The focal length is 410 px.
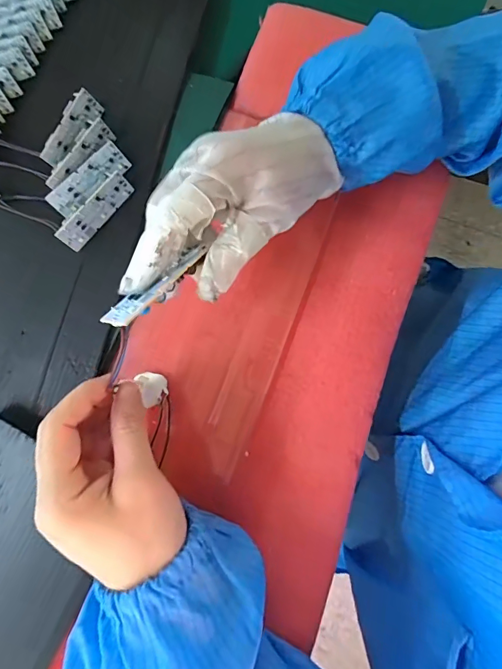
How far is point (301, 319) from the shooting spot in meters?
0.31

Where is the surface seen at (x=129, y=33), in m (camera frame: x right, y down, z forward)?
(-0.115, -0.287, 0.341)

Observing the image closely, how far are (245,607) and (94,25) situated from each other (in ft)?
1.51

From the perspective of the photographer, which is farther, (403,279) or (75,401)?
(403,279)

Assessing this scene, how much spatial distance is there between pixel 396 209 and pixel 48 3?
1.129 feet

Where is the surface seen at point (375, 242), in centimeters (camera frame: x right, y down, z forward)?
(9.8, -7.4, 31.0)

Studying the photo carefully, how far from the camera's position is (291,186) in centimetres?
21.2

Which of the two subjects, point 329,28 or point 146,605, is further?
point 329,28

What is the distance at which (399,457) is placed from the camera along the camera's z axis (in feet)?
1.14

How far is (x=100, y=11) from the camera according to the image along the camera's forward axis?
33.0 centimetres

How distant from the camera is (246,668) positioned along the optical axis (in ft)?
0.76

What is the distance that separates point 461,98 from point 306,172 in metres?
0.14

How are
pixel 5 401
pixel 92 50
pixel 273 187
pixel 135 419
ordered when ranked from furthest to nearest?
1. pixel 92 50
2. pixel 5 401
3. pixel 135 419
4. pixel 273 187

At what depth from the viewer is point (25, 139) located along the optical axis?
326 mm

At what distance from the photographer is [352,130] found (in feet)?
0.74

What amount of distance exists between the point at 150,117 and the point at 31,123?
0.342 feet

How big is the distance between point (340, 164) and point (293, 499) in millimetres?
220

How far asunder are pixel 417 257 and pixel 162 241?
20.9cm

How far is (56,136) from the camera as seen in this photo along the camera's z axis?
11.35 inches

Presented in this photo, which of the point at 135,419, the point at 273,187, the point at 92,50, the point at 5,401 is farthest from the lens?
the point at 92,50

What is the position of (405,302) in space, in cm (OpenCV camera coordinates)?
(11.8, -2.7, 31.0)

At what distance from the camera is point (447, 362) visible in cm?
32.2
